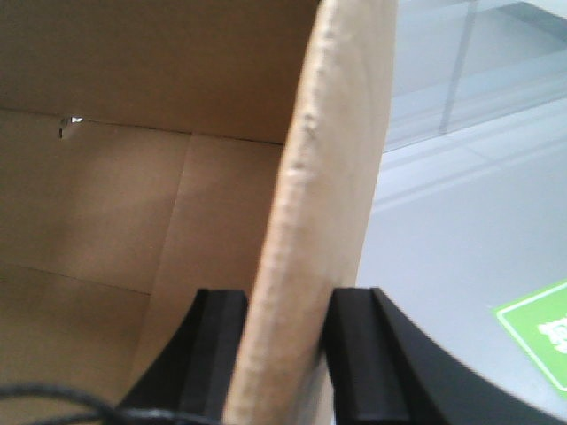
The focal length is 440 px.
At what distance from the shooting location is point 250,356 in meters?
0.078

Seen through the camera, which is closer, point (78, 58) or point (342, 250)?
point (342, 250)

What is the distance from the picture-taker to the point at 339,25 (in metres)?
0.093

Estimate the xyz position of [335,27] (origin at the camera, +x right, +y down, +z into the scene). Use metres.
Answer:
(0.011, -0.036, 0.092)

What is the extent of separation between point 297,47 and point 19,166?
0.913 ft

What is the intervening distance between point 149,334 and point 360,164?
0.841ft

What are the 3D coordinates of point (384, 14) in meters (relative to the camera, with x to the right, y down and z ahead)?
(0.031, -0.056, 0.132)

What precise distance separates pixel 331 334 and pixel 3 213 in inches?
14.67

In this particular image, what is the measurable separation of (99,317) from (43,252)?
0.237ft

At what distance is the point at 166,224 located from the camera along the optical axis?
1.158 ft

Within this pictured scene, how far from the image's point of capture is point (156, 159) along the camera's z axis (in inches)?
14.43

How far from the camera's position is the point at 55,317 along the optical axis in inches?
13.26

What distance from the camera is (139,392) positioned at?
77 mm

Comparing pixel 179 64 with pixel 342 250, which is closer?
pixel 342 250

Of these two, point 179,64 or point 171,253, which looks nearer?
point 179,64

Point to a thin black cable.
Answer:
[53,393]

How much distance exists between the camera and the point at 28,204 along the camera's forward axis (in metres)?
0.362

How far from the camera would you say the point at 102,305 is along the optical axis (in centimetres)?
34.1
